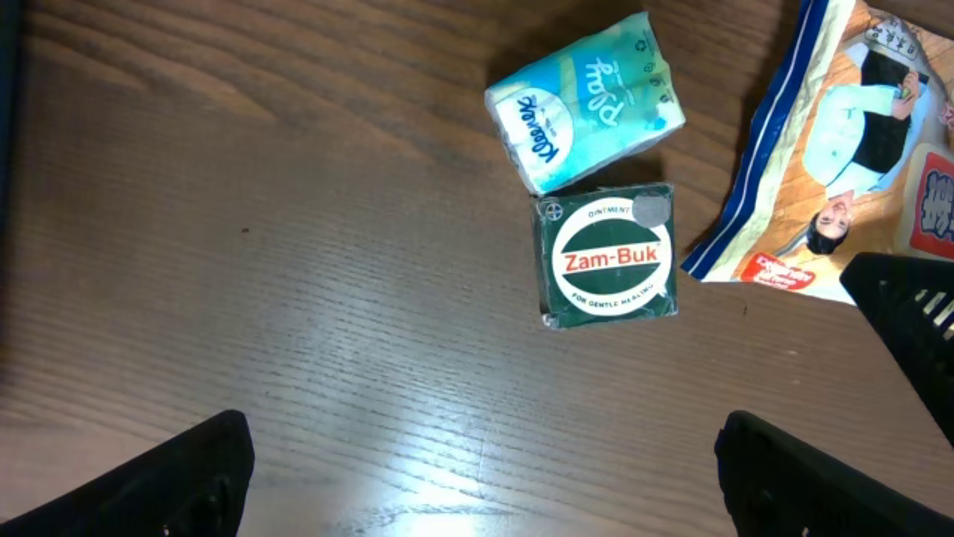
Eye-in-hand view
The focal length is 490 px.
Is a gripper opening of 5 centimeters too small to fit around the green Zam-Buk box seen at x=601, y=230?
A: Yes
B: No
A: Yes
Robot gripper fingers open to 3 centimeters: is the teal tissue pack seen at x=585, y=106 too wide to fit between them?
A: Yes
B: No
A: Yes
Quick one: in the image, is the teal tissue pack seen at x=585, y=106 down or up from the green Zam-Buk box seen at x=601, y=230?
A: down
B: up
B: up
